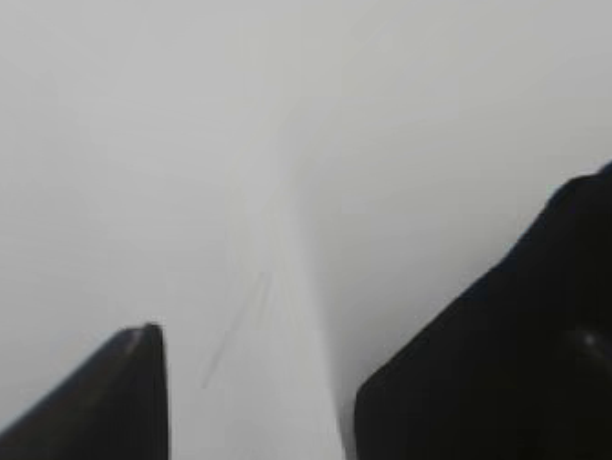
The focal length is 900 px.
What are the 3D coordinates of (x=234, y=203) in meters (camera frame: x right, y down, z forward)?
(-0.031, -0.012, 0.393)

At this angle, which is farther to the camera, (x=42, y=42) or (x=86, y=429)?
(x=42, y=42)

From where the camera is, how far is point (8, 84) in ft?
1.360

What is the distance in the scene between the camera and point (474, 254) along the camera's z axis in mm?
391

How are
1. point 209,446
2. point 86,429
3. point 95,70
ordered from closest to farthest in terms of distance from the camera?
point 86,429 → point 209,446 → point 95,70

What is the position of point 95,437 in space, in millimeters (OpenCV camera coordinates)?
(-21, 21, 94)

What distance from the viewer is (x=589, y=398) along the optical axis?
0.340 feet

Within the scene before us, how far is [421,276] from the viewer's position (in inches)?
15.03

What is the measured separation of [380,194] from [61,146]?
143 millimetres

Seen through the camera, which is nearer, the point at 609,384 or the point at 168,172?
the point at 609,384

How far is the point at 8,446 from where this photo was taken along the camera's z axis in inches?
3.56

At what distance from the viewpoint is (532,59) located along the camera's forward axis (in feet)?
1.530

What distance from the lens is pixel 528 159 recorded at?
0.426 metres

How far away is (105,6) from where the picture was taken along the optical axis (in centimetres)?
45.1

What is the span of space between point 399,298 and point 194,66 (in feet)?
0.508

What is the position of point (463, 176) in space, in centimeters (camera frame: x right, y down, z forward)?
(7.3, -2.5, 41.5)

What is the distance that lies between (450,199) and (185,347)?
137 mm

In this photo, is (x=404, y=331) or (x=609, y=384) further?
(x=404, y=331)

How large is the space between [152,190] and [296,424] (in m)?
0.120

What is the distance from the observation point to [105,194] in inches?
15.26

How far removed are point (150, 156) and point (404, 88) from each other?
131mm

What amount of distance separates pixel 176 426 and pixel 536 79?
0.254 meters

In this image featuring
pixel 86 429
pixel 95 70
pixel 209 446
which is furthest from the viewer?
pixel 95 70
